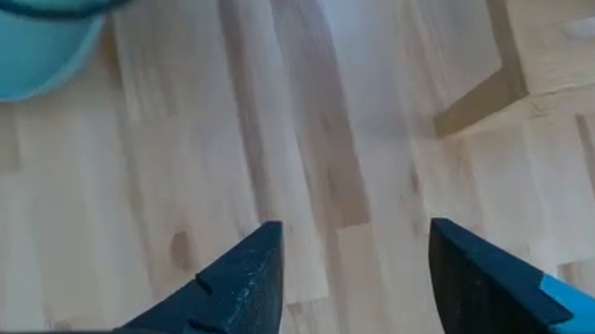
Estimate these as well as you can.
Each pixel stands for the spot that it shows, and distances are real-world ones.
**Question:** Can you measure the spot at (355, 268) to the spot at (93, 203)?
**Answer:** 21.9 centimetres

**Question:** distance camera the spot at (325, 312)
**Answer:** 35.4 centimetres

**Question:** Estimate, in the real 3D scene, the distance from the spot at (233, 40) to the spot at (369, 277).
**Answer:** 22.3 centimetres

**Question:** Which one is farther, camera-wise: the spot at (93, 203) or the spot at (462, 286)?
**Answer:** the spot at (93, 203)

